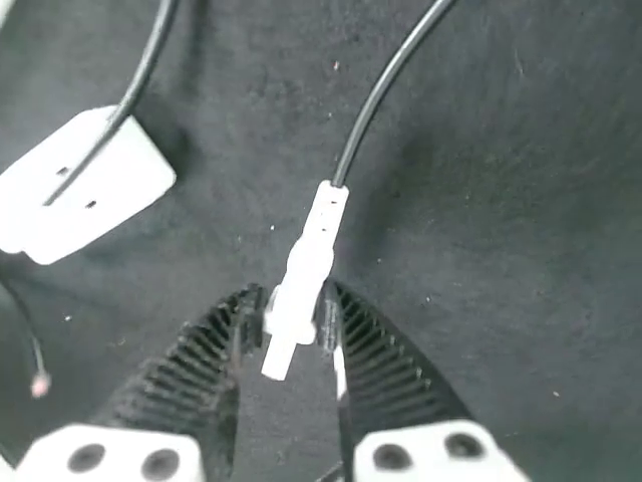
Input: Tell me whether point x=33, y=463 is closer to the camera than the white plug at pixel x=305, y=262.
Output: Yes.
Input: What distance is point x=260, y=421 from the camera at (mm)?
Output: 188 mm.
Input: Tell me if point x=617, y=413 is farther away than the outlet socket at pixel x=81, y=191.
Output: Yes.
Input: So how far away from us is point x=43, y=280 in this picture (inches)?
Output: 6.6 in.
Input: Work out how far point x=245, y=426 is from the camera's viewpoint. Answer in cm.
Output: 19.0 cm.
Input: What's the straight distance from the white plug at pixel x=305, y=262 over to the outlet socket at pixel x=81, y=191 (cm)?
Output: 6.8 cm.
